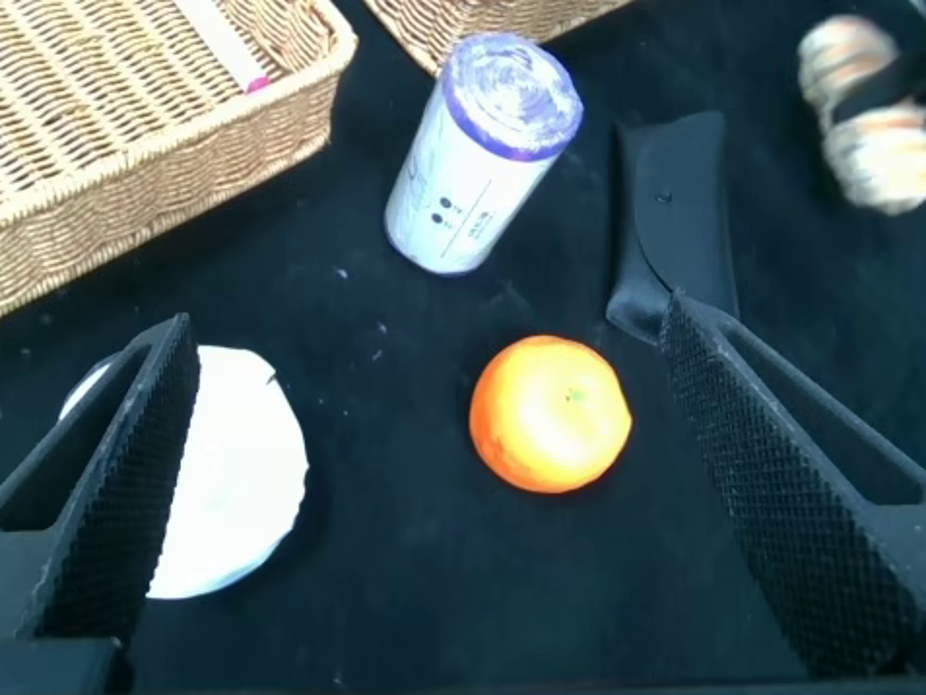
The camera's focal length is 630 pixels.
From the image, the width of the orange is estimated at 71 millimetres.
